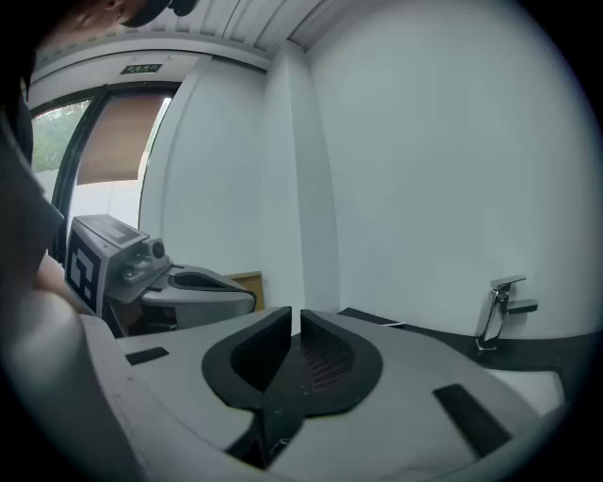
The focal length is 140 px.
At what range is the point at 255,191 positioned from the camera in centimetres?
77.5

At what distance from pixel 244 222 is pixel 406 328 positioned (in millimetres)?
848

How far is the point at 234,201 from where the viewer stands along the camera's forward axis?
70.5 cm

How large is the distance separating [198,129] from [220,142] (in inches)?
6.29

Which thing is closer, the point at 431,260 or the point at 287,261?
the point at 431,260

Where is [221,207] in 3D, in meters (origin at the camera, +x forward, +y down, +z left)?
(0.669, -0.161, 0.414)

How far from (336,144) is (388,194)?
1.112 feet

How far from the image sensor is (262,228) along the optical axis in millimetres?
783

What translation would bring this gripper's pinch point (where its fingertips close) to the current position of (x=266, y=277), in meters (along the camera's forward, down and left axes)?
(0.651, 0.160, 0.192)

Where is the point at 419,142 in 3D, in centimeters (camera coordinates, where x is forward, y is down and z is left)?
(30.9, -29.2, -35.6)

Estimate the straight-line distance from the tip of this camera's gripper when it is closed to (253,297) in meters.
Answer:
0.057

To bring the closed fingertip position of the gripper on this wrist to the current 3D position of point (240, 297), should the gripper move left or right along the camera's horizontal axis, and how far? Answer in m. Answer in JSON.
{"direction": "left", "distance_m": 0.055}

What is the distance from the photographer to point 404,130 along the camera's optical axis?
0.336 meters

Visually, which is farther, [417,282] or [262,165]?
[262,165]

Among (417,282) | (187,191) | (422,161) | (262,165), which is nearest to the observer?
(422,161)

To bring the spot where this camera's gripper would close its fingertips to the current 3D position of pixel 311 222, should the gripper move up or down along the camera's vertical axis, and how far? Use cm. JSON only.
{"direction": "up", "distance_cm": 11.5}

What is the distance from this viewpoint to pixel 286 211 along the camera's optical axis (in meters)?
0.568

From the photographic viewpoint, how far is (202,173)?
606mm

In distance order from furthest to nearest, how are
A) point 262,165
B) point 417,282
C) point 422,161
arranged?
point 262,165 > point 417,282 > point 422,161

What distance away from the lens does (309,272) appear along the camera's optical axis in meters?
0.525

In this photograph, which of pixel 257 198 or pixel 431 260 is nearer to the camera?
pixel 431 260

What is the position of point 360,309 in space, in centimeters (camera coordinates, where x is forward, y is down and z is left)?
(54.3, 30.0, -24.6)

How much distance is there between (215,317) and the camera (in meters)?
0.114

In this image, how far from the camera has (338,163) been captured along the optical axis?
57.4 cm

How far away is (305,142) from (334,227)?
0.387m

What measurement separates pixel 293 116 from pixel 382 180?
462 mm

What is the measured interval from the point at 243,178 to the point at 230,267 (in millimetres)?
497
